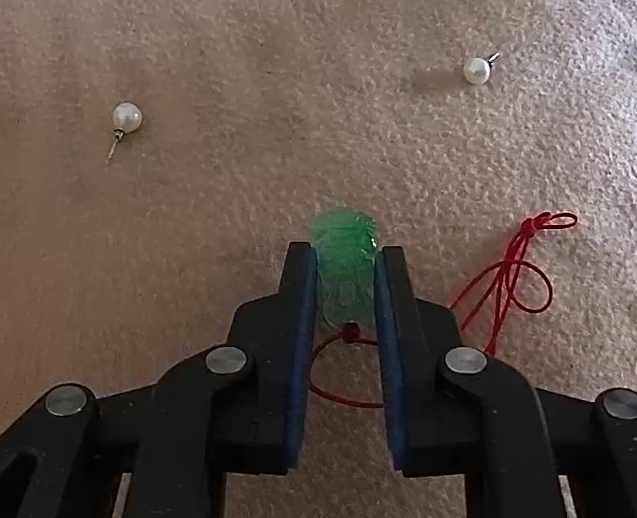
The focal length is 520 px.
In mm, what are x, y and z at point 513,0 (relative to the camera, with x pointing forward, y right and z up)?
(173, 77, 97)

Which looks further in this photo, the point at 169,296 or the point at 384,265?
the point at 169,296

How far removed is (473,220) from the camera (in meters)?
0.14

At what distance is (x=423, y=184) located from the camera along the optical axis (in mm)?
146

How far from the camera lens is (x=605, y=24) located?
17.7cm

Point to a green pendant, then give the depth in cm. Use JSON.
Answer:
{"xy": [346, 250], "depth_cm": 12.6}

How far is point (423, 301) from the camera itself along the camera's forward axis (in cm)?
9.5

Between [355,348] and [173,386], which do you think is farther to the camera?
[355,348]

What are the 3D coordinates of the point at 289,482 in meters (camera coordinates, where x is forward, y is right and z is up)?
(0.119, -0.007, -0.055)

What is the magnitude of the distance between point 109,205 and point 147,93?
0.123 feet

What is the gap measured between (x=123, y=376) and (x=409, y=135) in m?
0.10

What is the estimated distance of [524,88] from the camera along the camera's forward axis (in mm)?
161

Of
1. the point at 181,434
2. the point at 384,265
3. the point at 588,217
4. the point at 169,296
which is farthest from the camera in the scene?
the point at 588,217

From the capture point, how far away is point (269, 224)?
13.7 centimetres

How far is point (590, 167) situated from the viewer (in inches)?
6.05

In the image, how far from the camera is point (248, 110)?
14.6cm

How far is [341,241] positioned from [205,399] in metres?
0.07

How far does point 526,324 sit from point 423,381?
0.07 m
